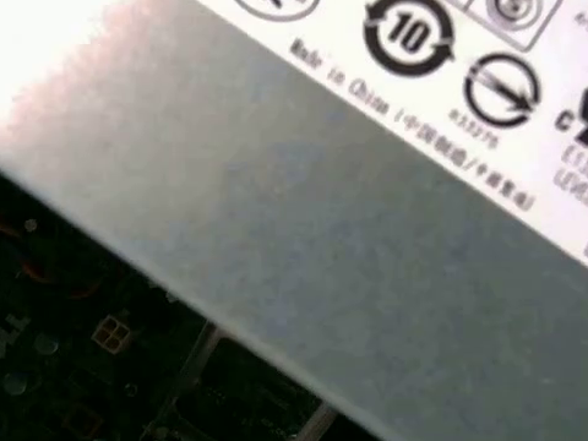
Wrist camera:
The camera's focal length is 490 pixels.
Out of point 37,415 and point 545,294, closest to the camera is point 545,294.
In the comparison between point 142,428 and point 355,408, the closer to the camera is point 355,408.
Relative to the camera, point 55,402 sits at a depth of 17.1 centimeters.
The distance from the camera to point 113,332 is 16.4 centimeters.
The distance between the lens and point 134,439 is 16.8 centimeters.
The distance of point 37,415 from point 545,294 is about 18.3 centimeters.
